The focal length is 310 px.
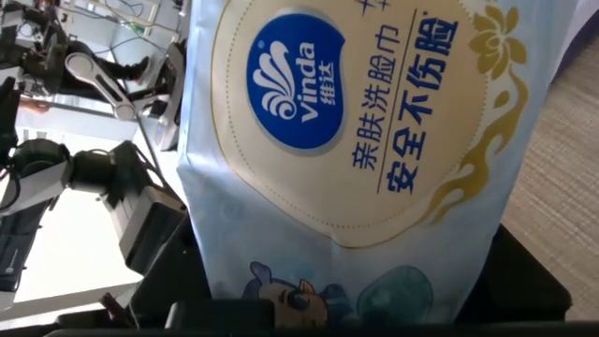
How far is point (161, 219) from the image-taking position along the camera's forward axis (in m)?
0.521

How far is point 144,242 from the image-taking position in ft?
1.724

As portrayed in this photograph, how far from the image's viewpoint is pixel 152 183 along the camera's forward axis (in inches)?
21.93

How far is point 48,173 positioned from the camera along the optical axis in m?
0.558

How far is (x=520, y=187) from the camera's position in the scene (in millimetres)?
214

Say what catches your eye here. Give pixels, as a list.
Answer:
- tissue pack (356, 140)

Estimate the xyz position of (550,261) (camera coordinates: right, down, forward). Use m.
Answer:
(0.164, 0.062, 0.200)

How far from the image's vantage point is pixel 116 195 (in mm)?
598

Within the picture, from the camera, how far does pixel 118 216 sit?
58.1 centimetres

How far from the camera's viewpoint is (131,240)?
0.534 metres
